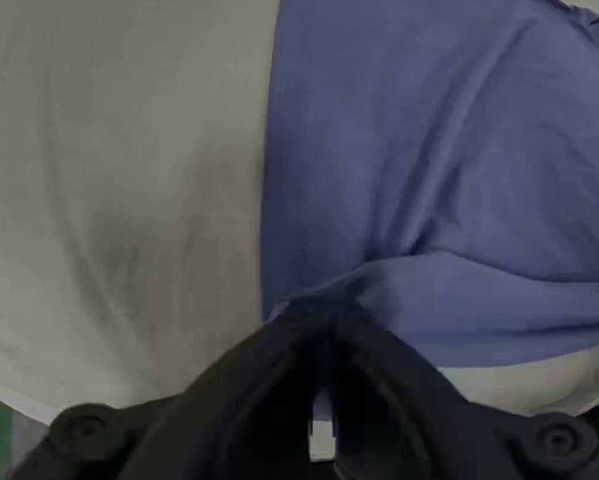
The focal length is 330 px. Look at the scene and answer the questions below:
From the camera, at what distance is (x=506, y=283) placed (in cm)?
16.6

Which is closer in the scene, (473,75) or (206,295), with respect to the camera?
(206,295)

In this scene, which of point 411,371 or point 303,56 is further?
point 303,56

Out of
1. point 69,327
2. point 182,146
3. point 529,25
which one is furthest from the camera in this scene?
point 529,25

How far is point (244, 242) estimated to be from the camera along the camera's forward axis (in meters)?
0.150

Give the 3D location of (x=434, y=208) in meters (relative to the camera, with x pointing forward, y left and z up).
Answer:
(0.170, -0.074, 0.016)

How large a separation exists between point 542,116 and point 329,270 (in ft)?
0.741

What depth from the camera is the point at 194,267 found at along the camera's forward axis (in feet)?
0.472

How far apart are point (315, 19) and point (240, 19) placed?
0.179ft

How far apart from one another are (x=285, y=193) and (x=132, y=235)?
77 millimetres

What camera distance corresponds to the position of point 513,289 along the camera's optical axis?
16.7 centimetres

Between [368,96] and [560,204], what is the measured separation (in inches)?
6.49

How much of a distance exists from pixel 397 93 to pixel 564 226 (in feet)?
0.516

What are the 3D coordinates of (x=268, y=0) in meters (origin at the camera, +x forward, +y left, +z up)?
(0.192, 0.026, 0.170)

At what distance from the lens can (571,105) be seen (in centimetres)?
22.6

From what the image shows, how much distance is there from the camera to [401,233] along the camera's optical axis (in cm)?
16.4

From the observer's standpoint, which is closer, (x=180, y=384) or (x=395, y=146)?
(x=180, y=384)

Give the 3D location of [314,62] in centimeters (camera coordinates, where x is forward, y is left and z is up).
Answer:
(18.3, -0.8, 11.0)

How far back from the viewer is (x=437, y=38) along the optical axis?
0.212m

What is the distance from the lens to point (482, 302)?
0.163m

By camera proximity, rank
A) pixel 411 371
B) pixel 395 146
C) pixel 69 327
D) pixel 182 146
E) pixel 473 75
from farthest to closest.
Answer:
pixel 473 75
pixel 395 146
pixel 182 146
pixel 69 327
pixel 411 371

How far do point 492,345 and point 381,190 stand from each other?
0.377 ft

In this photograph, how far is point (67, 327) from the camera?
0.126m
